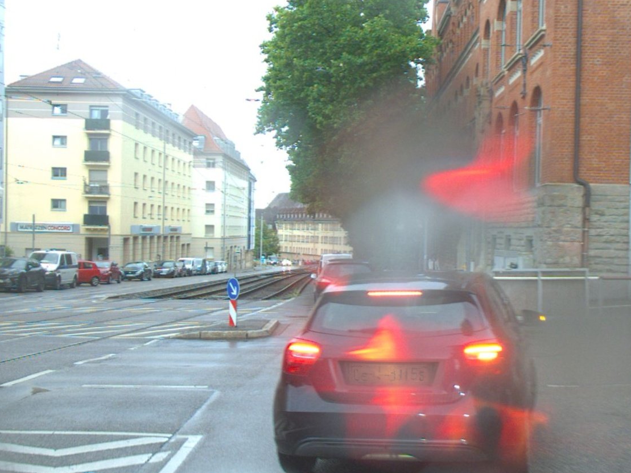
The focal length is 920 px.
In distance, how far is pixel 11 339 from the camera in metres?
17.3

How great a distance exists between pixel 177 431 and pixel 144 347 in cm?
767

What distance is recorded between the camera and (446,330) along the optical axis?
583 centimetres

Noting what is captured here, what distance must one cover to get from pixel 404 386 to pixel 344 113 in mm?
42629

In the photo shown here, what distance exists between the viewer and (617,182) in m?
25.2

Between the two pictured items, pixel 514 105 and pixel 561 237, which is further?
pixel 514 105

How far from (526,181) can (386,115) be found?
25.8 m

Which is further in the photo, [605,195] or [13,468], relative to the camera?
[605,195]

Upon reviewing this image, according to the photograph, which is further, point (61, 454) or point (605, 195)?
point (605, 195)

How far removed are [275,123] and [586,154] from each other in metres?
31.8

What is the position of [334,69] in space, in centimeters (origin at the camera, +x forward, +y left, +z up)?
(4859, -103, 839)

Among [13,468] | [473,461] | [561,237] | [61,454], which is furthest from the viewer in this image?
[561,237]

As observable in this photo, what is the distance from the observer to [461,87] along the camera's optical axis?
180 feet

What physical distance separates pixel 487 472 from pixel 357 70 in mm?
49240

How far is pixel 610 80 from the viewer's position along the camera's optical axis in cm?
2516

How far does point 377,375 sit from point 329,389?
1.10 feet

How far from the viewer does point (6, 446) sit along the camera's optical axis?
25.2 ft

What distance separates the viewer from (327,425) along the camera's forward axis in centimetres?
595

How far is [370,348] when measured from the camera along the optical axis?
5.86m

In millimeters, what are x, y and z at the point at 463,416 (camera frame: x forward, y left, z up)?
(5650, -917, -1064)

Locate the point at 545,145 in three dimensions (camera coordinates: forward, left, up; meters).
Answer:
(26.16, -6.57, 2.46)

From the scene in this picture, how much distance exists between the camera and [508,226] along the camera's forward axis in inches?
1246

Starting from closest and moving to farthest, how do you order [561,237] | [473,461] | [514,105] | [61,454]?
[473,461]
[61,454]
[561,237]
[514,105]
